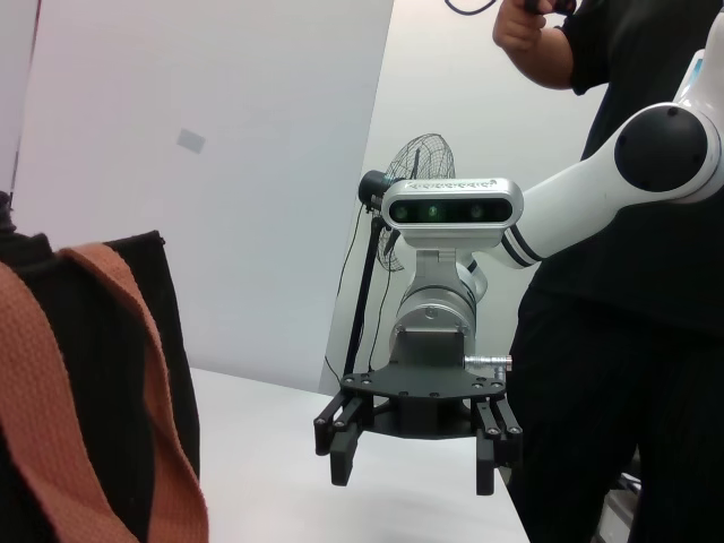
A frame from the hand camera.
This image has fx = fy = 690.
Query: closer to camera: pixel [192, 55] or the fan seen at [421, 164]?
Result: pixel [192, 55]
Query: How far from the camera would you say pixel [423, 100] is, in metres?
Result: about 2.723 metres
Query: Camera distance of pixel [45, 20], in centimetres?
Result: about 79.6 centimetres
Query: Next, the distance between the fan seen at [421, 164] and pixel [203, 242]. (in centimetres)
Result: about 202.1 centimetres
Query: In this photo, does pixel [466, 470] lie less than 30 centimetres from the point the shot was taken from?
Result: nope
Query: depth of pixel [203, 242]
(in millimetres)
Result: about 840 millimetres
